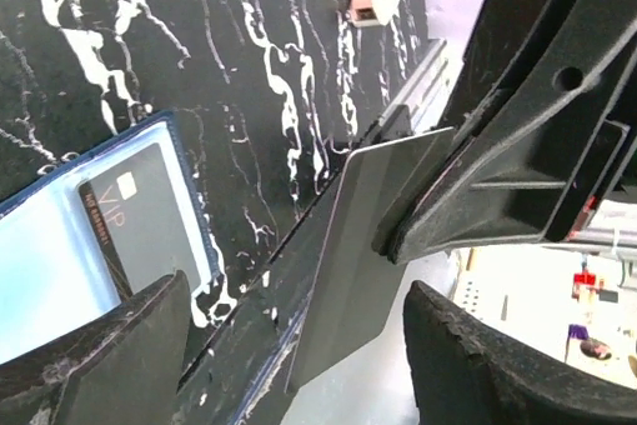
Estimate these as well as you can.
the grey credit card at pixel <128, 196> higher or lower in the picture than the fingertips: higher
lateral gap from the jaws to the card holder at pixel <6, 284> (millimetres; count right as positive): -105
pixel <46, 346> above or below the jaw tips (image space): below
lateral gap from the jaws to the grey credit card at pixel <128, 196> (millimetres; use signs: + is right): -78
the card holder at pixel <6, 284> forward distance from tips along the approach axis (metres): 0.025
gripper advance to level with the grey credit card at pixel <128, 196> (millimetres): 86
